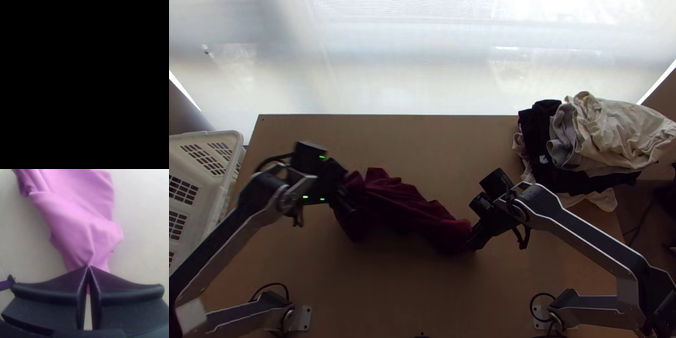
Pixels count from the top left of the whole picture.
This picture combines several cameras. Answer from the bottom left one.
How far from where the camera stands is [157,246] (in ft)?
0.493

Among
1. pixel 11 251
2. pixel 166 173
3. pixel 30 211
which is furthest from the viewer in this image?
pixel 11 251

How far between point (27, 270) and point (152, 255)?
0.922 ft

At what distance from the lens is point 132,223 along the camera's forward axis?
161 millimetres

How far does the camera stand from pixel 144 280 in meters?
0.163

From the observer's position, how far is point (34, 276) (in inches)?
9.59

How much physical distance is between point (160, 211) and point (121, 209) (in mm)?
73

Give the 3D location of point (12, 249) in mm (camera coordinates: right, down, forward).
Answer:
(-212, -5, 268)

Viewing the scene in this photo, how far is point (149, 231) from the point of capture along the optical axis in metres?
0.153

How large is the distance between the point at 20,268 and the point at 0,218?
21.7 centimetres

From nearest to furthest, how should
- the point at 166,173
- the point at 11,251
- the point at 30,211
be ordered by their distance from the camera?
the point at 166,173, the point at 30,211, the point at 11,251

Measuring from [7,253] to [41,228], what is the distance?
16.8cm

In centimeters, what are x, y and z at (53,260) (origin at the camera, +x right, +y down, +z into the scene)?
(-6.3, 1.5, 21.7)

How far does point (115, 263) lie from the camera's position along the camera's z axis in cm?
17.7

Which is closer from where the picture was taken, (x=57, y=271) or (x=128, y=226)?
(x=128, y=226)

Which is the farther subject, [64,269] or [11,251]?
[11,251]

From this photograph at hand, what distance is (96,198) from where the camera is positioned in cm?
16.4

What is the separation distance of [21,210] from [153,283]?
0.353 meters

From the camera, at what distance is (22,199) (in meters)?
0.245

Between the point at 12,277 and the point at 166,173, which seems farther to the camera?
the point at 12,277

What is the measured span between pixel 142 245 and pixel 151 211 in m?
0.062

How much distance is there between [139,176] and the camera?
0.475 ft

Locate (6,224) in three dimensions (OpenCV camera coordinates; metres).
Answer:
(-0.262, -0.085, 0.278)
